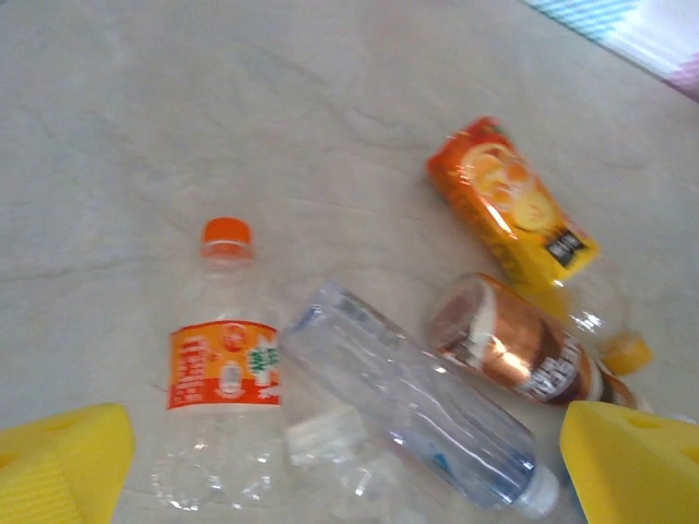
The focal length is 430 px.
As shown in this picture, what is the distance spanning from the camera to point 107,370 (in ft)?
0.81

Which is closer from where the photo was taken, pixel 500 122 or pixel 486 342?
pixel 486 342

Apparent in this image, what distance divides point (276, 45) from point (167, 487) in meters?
0.33

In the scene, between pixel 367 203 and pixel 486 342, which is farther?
pixel 367 203

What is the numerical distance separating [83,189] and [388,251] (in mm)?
210

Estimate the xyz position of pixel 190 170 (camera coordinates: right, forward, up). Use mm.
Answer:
(-107, 299, 65)

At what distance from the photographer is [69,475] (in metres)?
0.07

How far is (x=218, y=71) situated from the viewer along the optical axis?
332 mm

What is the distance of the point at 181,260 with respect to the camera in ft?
0.91

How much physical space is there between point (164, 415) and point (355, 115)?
259mm

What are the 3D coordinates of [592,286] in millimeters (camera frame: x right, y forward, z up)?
(166, 284, -15)

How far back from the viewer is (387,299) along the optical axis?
30.3cm

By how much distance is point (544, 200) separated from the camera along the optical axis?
0.29 m

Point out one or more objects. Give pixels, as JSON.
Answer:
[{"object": "orange-capped clear bottle", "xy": [224, 361]}, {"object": "bigger clear bottle", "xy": [410, 409]}]

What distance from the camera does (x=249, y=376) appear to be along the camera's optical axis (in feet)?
0.70

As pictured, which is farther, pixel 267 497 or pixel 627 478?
pixel 267 497

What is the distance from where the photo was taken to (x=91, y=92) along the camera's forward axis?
0.985 ft

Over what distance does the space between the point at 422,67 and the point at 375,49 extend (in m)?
0.04
